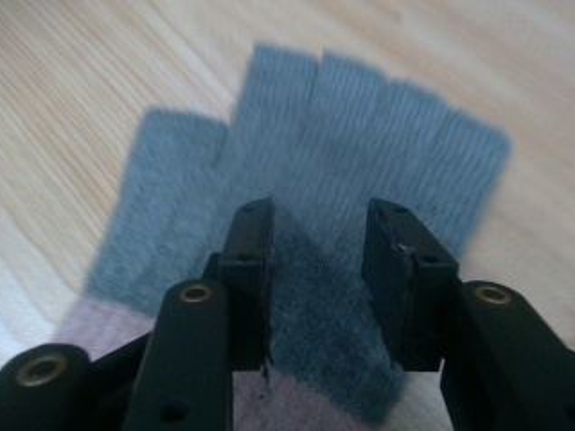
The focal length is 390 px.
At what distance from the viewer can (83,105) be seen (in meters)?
0.136

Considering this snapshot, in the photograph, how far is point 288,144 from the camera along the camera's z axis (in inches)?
4.25

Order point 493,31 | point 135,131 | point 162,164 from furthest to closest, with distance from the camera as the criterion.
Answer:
point 493,31 > point 135,131 > point 162,164

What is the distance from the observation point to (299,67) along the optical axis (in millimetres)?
135

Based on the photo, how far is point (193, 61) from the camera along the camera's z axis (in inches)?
5.72

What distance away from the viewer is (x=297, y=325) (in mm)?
87

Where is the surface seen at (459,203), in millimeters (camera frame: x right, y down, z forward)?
(46, -3, 106)

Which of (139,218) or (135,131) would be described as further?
(135,131)

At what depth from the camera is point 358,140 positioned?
0.108 meters

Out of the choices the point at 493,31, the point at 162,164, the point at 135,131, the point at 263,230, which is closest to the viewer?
the point at 263,230

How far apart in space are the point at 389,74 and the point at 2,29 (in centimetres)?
14.8

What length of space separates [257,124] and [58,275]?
0.242ft

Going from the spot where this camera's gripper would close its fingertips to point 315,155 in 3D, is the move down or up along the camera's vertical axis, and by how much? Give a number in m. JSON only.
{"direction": "up", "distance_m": 0.023}

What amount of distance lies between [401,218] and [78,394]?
2.66 inches

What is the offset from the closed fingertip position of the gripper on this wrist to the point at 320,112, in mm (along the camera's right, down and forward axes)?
(3, -37, 3)

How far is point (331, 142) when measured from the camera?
10.8 centimetres

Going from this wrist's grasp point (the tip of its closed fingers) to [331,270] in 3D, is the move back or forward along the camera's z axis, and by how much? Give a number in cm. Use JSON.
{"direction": "back", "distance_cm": 2.0}

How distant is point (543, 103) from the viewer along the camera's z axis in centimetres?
14.6

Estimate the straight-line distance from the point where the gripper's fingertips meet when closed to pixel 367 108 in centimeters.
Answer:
4.1

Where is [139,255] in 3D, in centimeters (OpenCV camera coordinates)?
(-3.7, 1.0, 9.8)

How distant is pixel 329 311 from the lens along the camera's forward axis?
0.088 m

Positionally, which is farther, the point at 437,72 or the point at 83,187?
the point at 437,72

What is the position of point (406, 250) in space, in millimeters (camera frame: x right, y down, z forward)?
(23, 7, 75)

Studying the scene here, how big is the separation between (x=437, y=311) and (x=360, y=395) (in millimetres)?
26

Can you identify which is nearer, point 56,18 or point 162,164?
point 162,164
